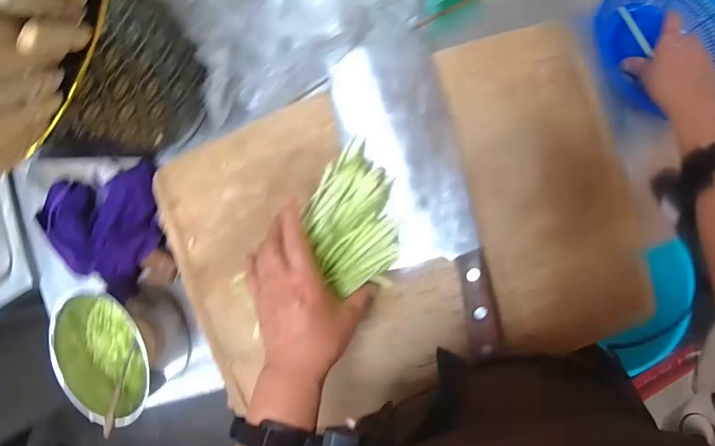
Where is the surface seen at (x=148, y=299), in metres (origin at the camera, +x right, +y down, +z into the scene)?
(-0.271, 0.094, 0.562)

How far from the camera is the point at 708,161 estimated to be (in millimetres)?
291

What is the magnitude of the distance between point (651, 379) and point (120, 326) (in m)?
1.000

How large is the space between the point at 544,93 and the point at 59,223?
60.1 centimetres

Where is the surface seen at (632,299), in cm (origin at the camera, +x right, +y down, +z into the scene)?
(29.5, 7.8, 44.1)

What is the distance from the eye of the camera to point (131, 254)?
1.722 ft

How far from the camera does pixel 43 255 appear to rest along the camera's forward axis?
56.9 centimetres

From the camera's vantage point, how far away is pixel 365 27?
0.449 m

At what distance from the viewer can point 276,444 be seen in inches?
13.52

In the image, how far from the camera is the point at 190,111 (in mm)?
482

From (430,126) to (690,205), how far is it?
0.849 ft

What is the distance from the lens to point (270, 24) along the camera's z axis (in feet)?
1.431

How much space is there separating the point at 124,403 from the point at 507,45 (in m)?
0.607

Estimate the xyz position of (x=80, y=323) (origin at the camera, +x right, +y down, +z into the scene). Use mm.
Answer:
(-356, 121, 516)

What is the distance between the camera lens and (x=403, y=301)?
46.8cm

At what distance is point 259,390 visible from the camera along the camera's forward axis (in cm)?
37.2

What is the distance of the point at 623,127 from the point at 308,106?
34.2 cm

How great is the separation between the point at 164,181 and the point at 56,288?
25.8 centimetres
